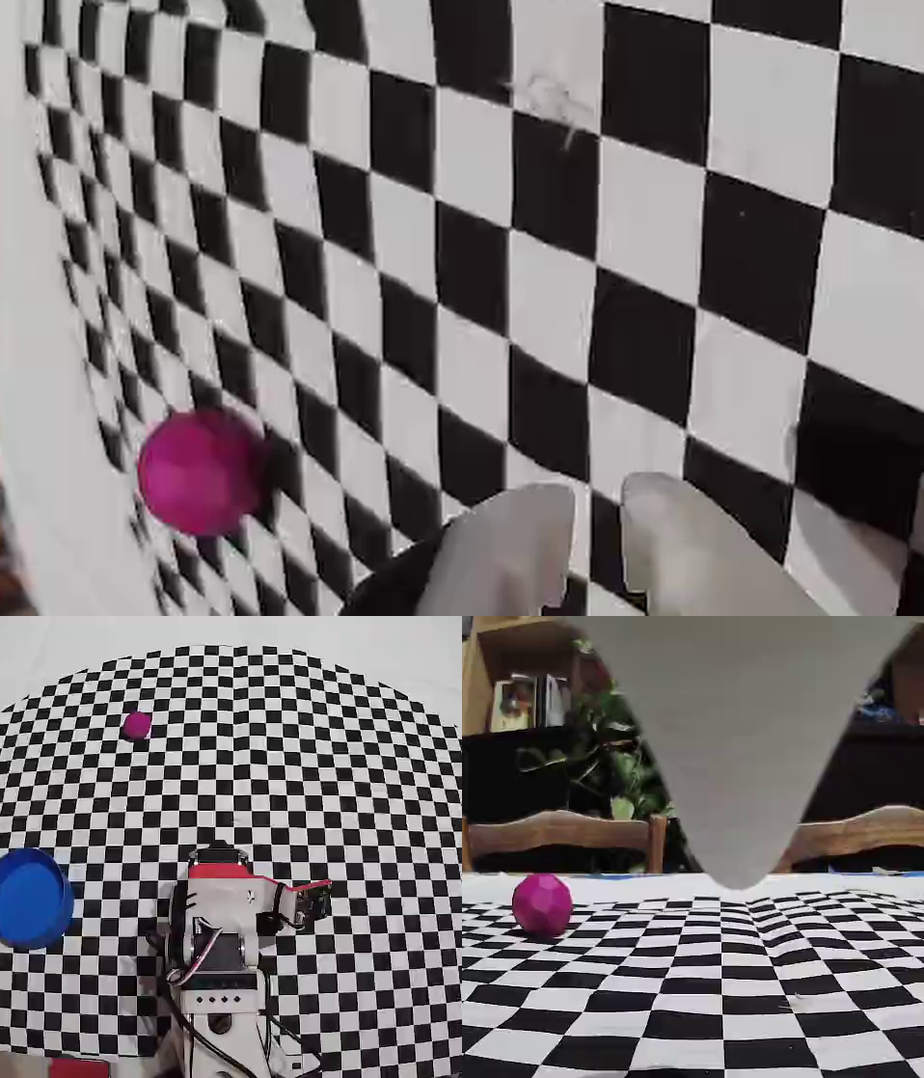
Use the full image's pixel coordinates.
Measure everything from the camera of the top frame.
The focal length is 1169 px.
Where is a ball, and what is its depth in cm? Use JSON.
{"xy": [199, 466], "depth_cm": 27.8}
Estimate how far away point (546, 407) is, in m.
0.192
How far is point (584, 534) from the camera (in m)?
0.195
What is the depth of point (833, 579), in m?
0.154
